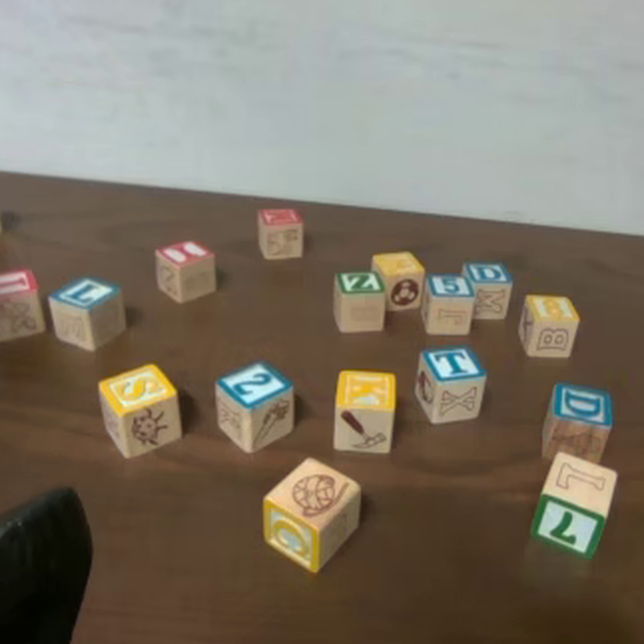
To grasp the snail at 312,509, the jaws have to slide left.
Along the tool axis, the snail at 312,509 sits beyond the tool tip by 0.137 m.
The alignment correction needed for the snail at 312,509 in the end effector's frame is 0.040 m left and 0.114 m down.
